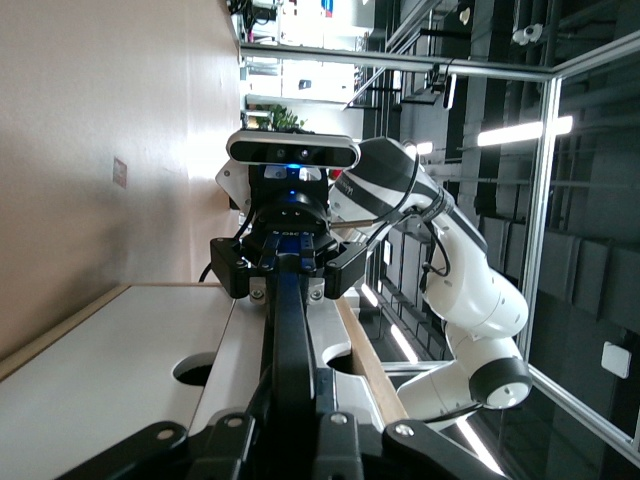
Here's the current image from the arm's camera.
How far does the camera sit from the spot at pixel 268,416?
approx. 131 millimeters
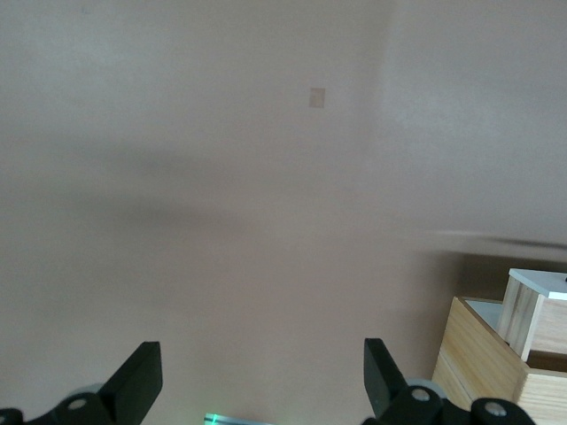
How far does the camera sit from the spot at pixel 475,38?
approx. 511 millimeters
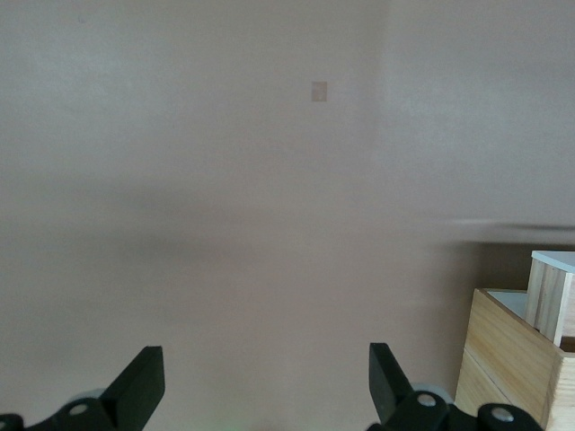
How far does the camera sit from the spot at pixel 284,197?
approx. 573 millimeters
